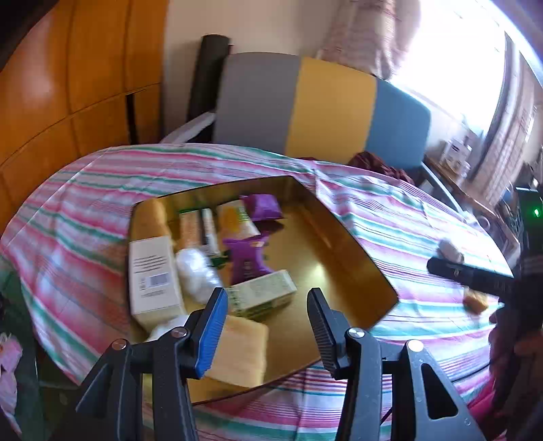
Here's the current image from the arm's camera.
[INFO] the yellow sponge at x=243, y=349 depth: 16.4 cm
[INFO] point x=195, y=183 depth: 39.9 cm
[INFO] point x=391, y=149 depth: 84.9 cm
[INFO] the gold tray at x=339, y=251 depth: 28.7 cm
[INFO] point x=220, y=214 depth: 31.1 cm
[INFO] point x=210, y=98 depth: 88.9 cm
